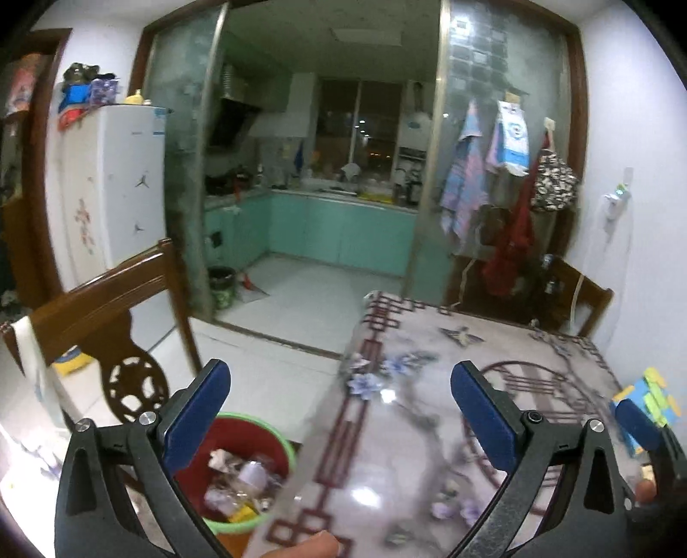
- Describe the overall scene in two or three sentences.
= A dining area with a floral-patterned table and wooden chairs opens through glass sliding doors into a kitchen with green cabinets. A white fridge stands on the left with items piled on top, and towels and bags hang on the right. A bin with rubbish in it sits on the floor beside the table.
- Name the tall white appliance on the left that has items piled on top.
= A refrigerator
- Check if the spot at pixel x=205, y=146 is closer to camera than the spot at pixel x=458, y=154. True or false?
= false
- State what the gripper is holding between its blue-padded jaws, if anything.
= Nothing
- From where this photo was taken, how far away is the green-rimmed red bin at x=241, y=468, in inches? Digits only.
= 17
